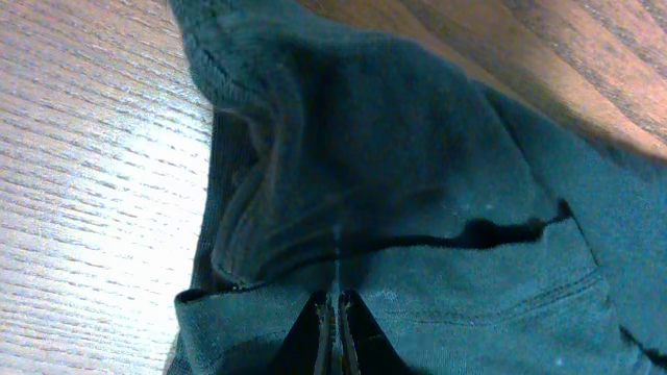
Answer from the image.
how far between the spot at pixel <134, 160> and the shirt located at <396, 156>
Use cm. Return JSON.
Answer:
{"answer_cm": 7.3}
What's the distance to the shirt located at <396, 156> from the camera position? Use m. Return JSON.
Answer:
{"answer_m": 0.097}
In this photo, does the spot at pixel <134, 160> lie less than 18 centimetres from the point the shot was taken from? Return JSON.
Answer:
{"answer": true}
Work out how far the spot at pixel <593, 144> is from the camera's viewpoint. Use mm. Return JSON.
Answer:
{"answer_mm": 111}
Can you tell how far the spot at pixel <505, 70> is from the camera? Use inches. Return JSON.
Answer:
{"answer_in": 3.9}
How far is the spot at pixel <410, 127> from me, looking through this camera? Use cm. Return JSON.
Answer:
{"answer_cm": 9.5}
